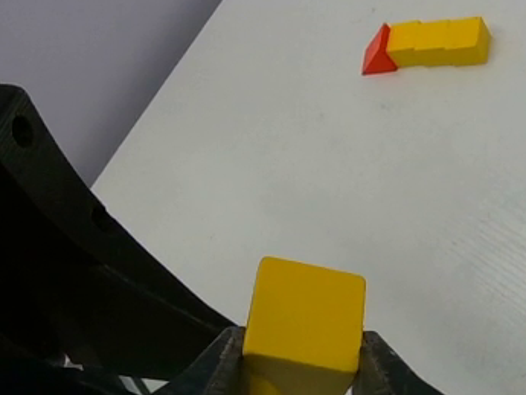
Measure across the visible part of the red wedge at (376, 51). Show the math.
Real span ~ 2.9 cm
Opposite edges: (374, 37), (380, 73)
Span in the image = sqrt((380 - 374)**2 + (73 - 37)**2) = 36 px
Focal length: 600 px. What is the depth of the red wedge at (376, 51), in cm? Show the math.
Distance from the camera = focal length * real span / span in the image = 600 * 2.9 / 36 = 48.3 cm
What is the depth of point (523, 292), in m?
0.390
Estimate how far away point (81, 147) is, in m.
0.694
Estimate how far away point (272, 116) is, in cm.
56.0
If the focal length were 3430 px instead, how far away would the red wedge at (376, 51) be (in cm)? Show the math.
Distance from the camera = focal length * real span / span in the image = 3430 * 2.9 / 36 = 276.3 cm
